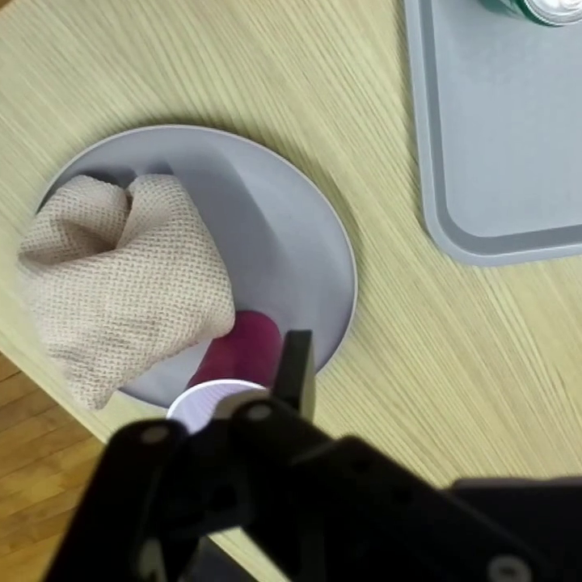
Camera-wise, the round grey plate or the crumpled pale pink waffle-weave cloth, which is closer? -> the crumpled pale pink waffle-weave cloth
